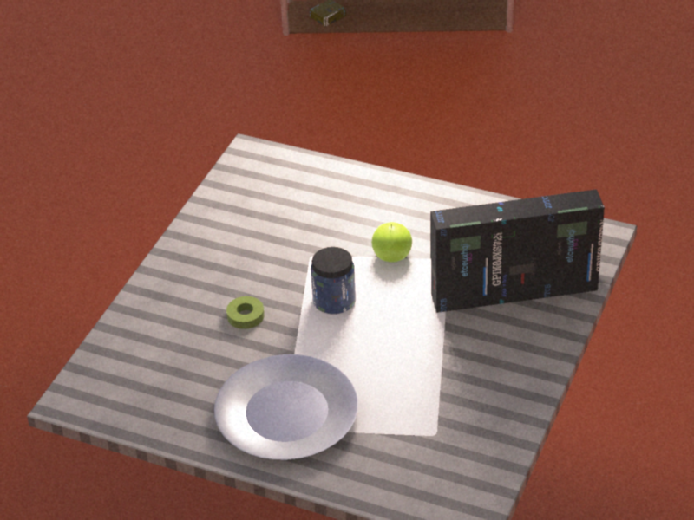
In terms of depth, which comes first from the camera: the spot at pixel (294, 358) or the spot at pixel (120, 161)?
The spot at pixel (294, 358).
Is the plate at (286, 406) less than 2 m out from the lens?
No.
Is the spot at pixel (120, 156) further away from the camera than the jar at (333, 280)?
Yes.
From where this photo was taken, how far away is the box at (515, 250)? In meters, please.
3.14 m.
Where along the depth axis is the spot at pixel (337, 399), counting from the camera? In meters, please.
3.04 m.
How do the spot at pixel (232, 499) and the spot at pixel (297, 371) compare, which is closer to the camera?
The spot at pixel (297, 371).
